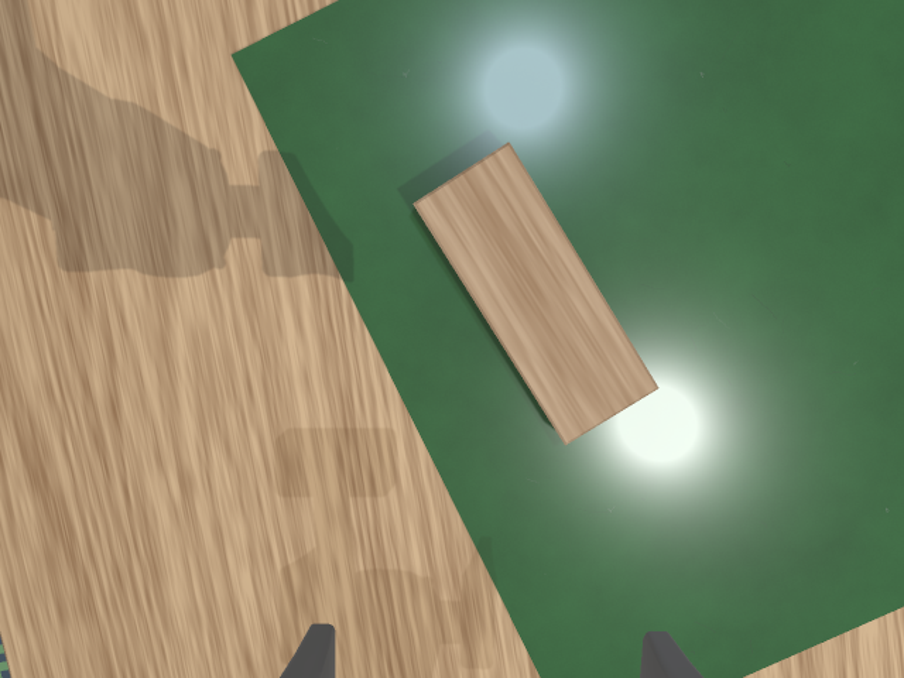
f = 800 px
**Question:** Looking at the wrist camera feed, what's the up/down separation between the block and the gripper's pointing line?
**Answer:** About 4.1 centimetres up.

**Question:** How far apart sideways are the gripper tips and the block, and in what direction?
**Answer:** Something like 3.1 centimetres right.

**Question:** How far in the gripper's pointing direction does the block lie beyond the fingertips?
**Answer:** 21.7 centimetres.

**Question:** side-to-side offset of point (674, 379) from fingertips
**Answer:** Roughly 10.3 centimetres right.

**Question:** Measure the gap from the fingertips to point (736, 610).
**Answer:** I'd put it at 29.7 centimetres.

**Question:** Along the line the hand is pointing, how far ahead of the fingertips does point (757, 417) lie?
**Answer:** 23.8 centimetres from the fingertips.

